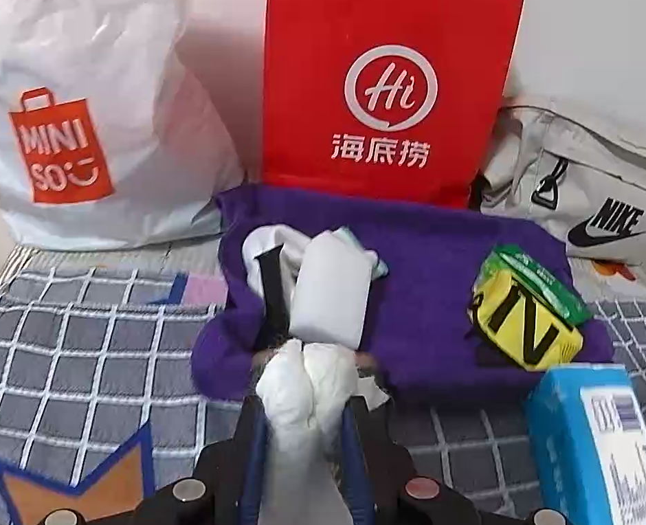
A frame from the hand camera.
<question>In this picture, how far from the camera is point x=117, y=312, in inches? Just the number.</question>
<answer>12.8</answer>
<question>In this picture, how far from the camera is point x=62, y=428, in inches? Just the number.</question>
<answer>9.5</answer>
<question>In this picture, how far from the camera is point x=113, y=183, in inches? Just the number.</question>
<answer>11.9</answer>
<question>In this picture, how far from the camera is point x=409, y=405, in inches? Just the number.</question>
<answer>11.7</answer>
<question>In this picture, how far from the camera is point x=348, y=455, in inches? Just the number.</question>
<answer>3.7</answer>
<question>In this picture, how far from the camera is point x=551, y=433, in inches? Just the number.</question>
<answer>10.1</answer>
